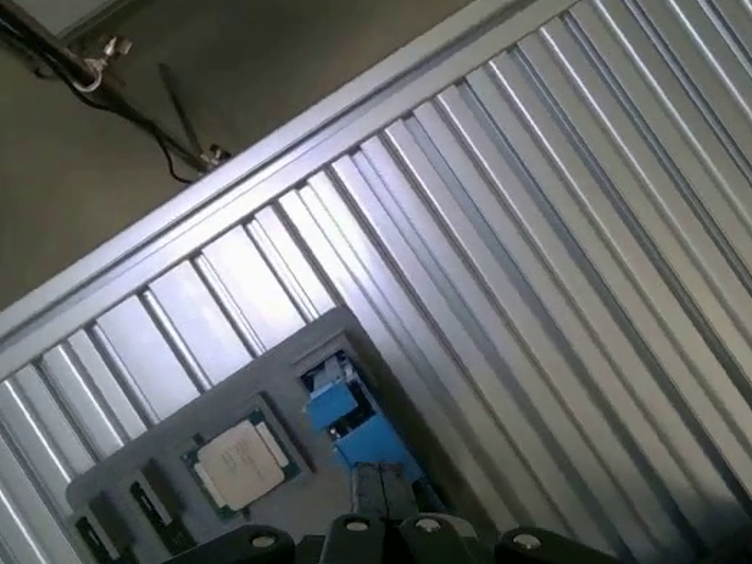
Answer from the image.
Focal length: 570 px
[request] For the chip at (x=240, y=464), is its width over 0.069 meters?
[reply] No
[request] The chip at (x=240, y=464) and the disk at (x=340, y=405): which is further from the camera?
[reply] The chip
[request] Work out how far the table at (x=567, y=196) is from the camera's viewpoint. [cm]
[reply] 35.3 centimeters
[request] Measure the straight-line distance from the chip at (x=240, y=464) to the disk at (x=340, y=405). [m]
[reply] 0.165 meters
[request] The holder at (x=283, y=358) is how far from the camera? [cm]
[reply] 34.3 centimeters
